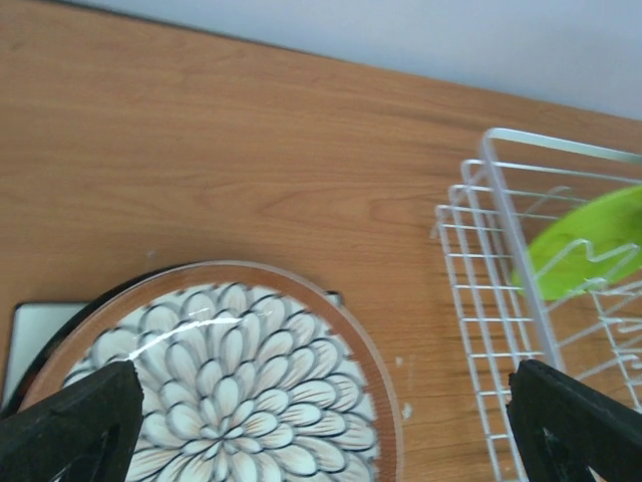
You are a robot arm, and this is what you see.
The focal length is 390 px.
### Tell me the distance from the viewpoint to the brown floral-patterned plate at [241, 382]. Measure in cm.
Approximately 25cm.

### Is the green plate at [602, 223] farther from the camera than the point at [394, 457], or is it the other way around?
The green plate at [602, 223].

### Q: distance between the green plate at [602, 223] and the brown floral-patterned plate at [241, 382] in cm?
Approximately 31cm.

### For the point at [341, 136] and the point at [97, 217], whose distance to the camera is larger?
The point at [341, 136].

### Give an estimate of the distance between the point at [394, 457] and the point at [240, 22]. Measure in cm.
Approximately 44cm.

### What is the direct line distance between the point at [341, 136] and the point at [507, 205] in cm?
Approximately 19cm.

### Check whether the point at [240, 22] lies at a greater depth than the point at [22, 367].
Yes.

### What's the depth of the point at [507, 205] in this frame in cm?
Approximately 27cm.

